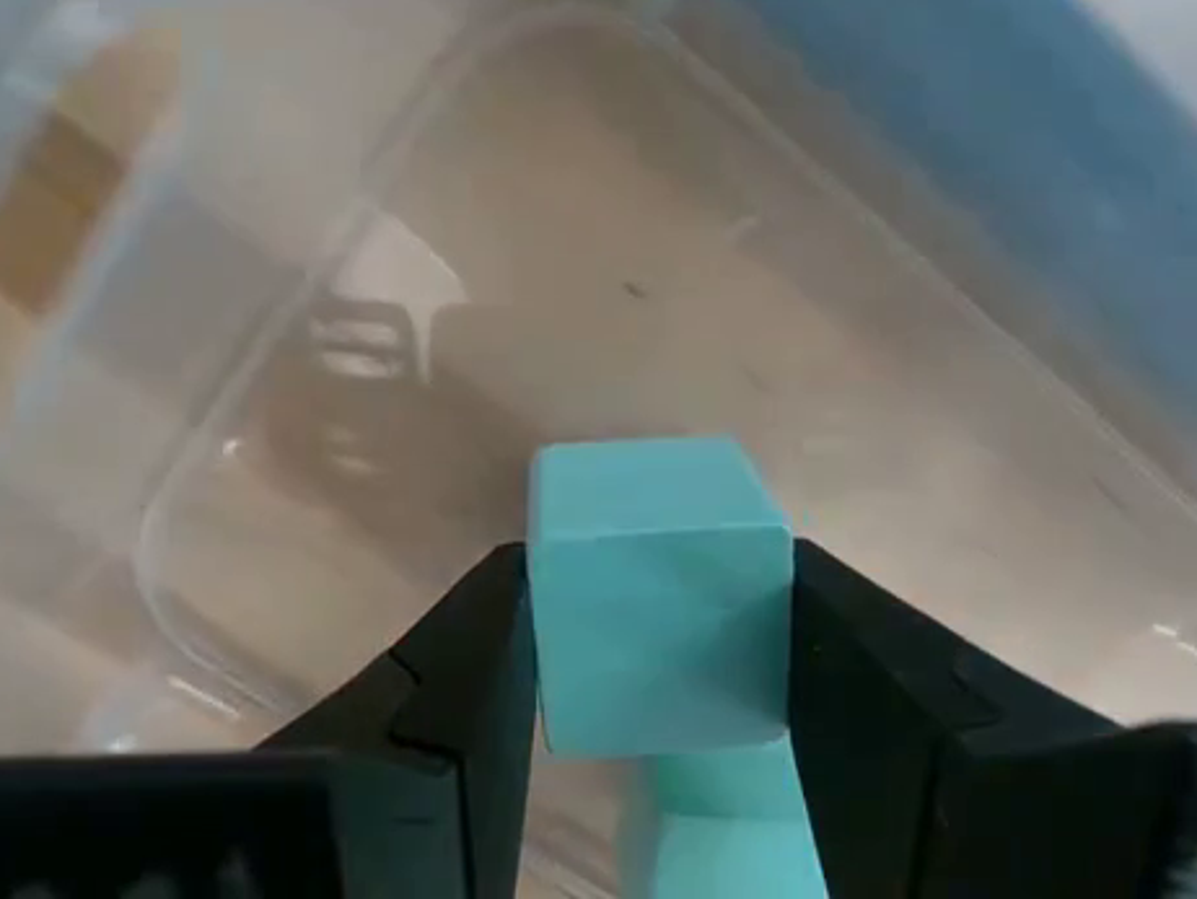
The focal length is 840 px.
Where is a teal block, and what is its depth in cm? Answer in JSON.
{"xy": [661, 532], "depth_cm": 9.3}
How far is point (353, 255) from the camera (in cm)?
12.3
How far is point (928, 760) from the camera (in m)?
0.061
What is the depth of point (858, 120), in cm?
11.6
